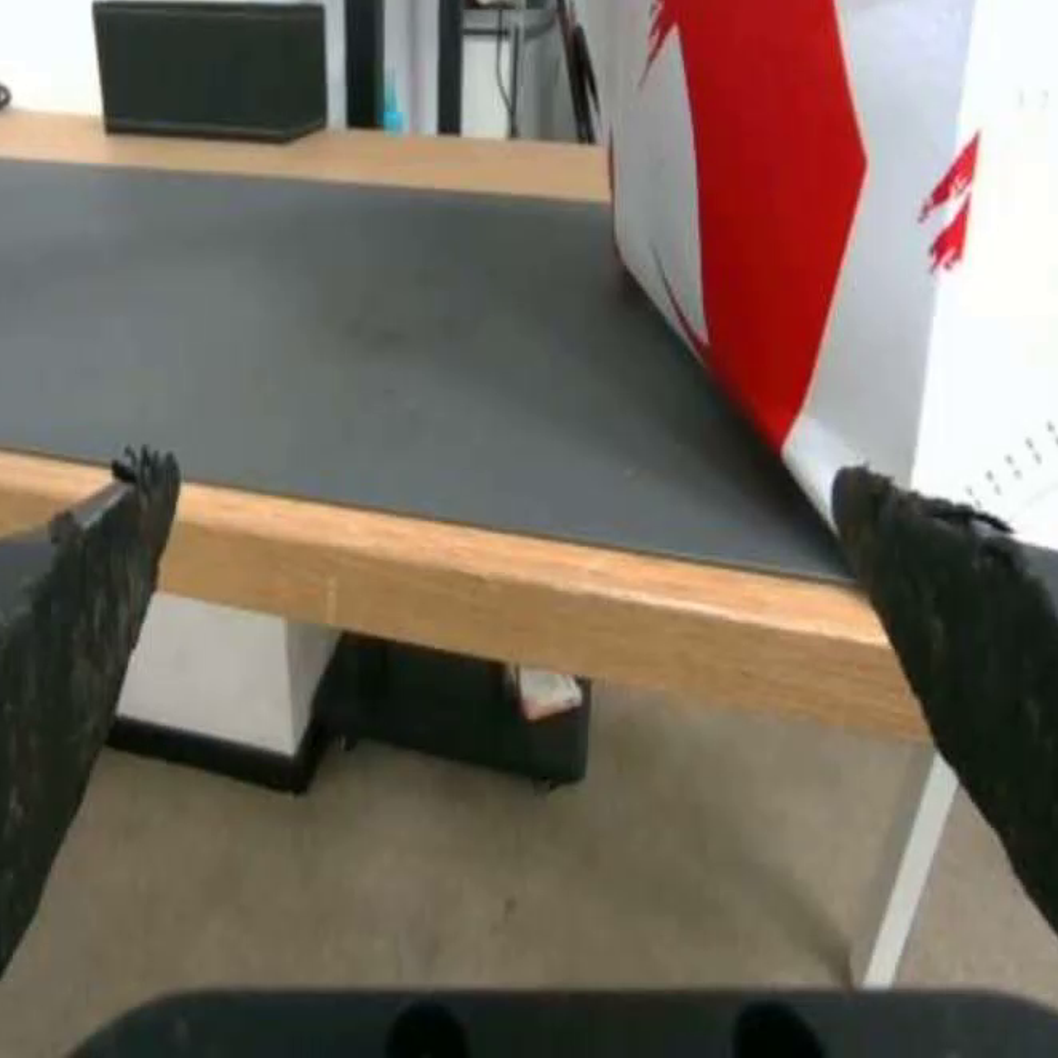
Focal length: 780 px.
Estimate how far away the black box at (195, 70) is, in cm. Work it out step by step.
Real size ≈ 22.4 cm
Opposite edges: (100, 69), (325, 73)
Apparent size = √((325 - 100)² + (73 - 69)²) = 225 px
Depth = focal length × real size / apparent size = 780 × 22.4 / 225 = 77.7 cm
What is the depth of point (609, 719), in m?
1.431
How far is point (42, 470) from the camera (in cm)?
24.8
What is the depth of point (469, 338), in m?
0.340
